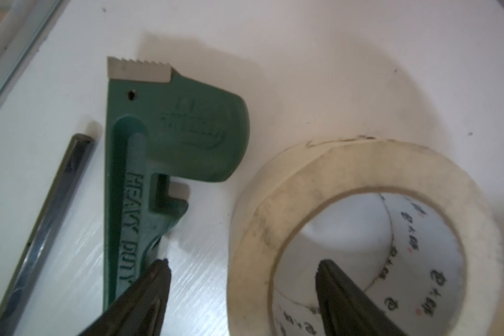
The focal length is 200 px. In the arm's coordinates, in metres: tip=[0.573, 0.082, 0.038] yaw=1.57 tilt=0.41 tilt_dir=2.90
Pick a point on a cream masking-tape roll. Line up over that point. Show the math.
Cream masking-tape roll: at (360, 171)
Spot straight below the gripper: (244, 269)
Error right in the picture ≈ 0.040 m
Error up in the picture ≈ 0.047 m
Picture right, in the arm's axes = (cos(yaw), sin(yaw)) = (cos(1.57), sin(1.57)) = (0.001, 1.000)
Picture up, in the arm's axes = (-sin(yaw), cos(yaw)) = (-1.000, 0.001)
Move = error right × picture right + error up × picture up = 0.040 × (0.001, 1.000) + 0.047 × (-1.000, 0.001) = (-0.047, 0.040) m
Target = tip + move = (0.573, 0.082) + (-0.047, 0.040) = (0.526, 0.122) m
Length of the move = √((-0.047)² + 0.040²) = 0.062 m
Lined up before the move (within 0.02 m)? 0.062 ≥ 0.02, so no
